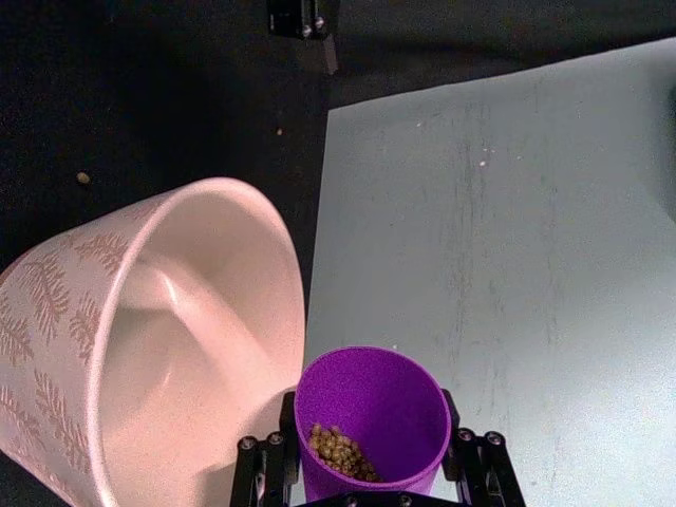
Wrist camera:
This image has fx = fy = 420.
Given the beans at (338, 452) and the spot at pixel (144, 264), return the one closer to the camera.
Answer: the beans at (338, 452)
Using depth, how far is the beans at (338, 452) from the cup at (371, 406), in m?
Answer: 0.022 metres
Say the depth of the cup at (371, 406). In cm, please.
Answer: 16.4 centimetres
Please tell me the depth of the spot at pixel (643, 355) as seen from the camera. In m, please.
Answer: 0.593 metres
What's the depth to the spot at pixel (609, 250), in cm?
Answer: 64.0 centimetres
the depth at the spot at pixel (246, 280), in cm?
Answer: 21.7 centimetres
